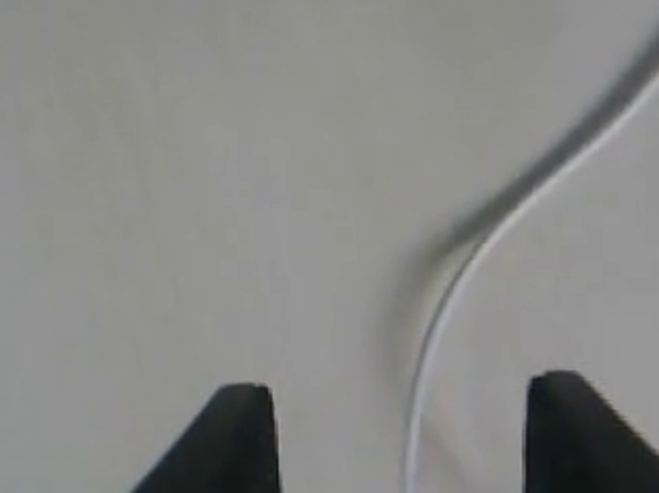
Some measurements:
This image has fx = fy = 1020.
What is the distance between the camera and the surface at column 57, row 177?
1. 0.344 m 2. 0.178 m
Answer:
2.
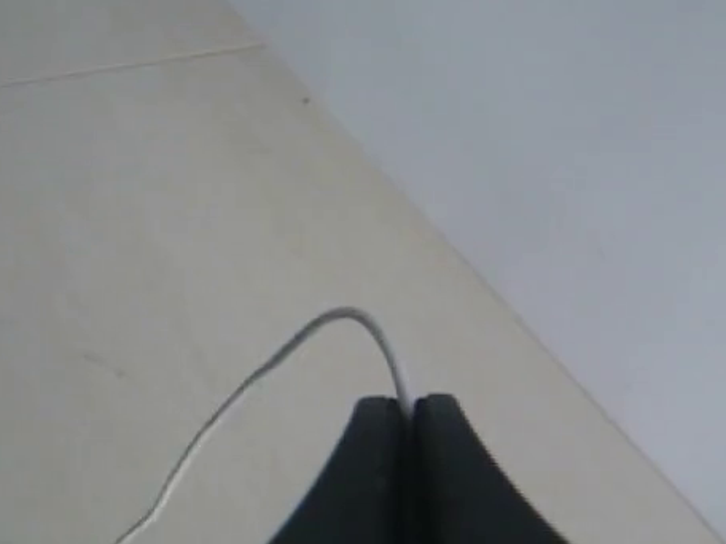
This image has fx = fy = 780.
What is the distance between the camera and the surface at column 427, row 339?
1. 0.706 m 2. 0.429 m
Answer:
1.
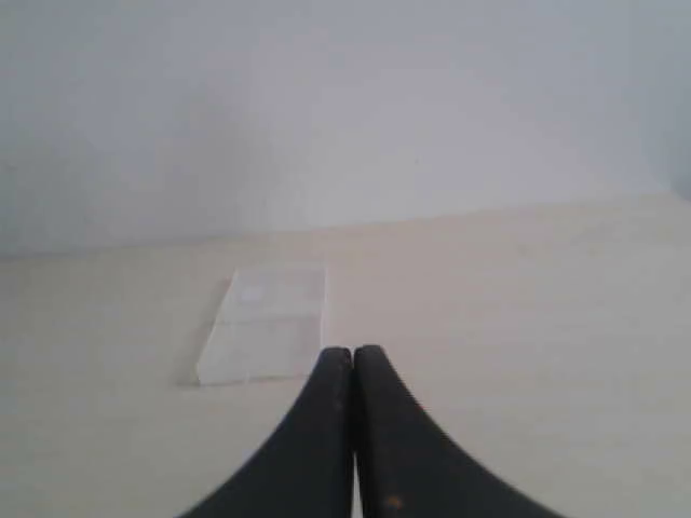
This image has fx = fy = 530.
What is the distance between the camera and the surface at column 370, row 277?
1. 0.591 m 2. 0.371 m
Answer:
1.
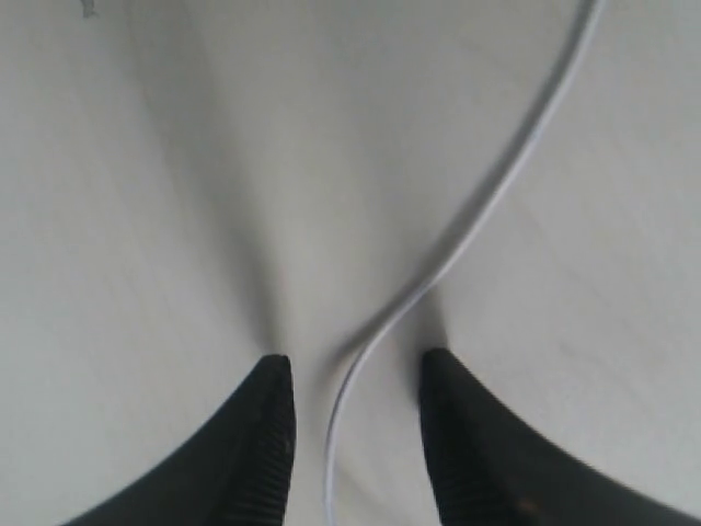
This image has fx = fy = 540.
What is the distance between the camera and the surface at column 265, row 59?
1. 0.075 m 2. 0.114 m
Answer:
2.
